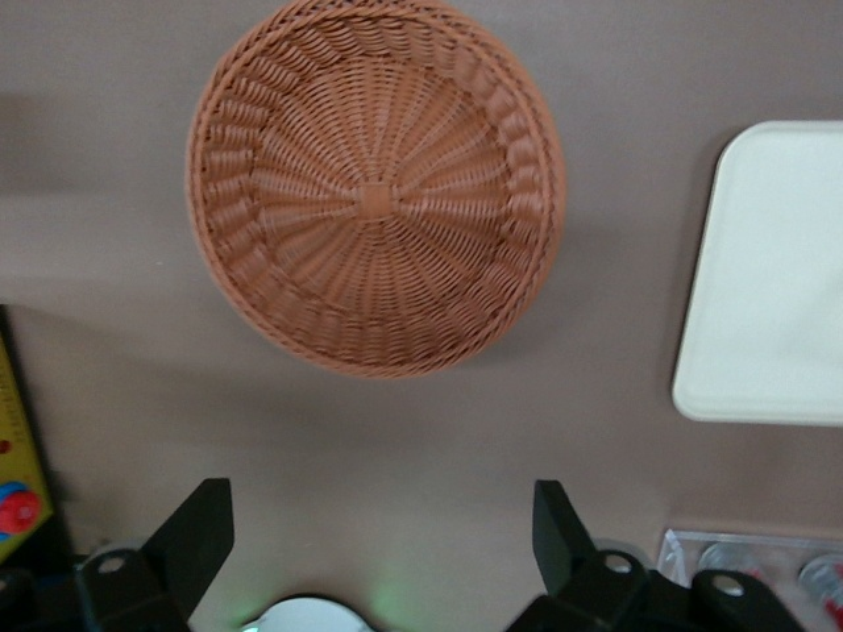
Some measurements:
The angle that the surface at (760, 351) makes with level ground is 0°.
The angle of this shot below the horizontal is 69°.
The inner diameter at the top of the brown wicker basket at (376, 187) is 27.3 cm.
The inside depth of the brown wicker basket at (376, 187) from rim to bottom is 4.9 cm.
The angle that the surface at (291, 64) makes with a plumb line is 31°.
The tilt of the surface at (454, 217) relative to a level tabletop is 2°.
